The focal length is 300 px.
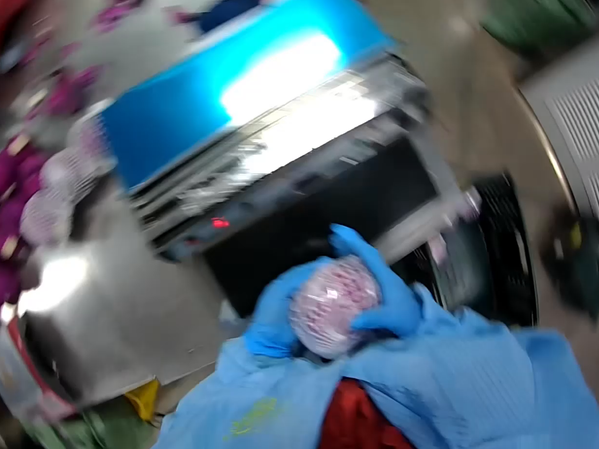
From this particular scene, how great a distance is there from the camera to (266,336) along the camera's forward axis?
0.352 m

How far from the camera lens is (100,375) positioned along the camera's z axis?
0.571 meters

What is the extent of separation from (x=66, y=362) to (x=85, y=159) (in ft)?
1.838

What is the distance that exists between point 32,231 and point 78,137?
0.801 ft

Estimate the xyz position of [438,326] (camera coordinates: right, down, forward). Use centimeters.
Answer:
(16.6, 12.0, 31.2)

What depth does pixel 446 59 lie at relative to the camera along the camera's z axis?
131.4 cm

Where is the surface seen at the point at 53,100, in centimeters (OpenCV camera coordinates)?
(-65.7, -33.5, 54.7)

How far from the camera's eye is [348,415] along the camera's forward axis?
20.4cm

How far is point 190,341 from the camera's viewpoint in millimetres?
546

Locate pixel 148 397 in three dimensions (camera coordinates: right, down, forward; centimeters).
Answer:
(-67.6, 80.9, 107.9)

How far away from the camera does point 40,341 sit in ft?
1.775

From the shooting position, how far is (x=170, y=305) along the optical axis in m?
0.543

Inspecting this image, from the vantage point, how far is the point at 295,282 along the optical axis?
15.13 inches

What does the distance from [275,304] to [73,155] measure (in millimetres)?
476

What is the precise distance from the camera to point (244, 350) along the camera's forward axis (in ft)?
1.151
